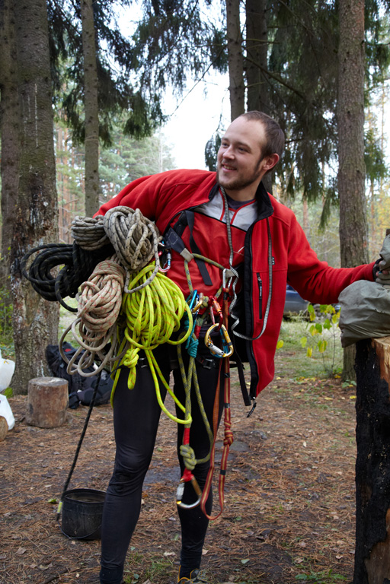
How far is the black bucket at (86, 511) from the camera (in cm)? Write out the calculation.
Edges: (83, 488), (83, 540)
Physical size ≈ 26.0 cm
Size in pixels = 540 − 488 = 52 px
Focal length ≈ 480 px
Distance = focal length × physical size / size in pixels = 480 × 26.0 / 52 = 240.0 cm
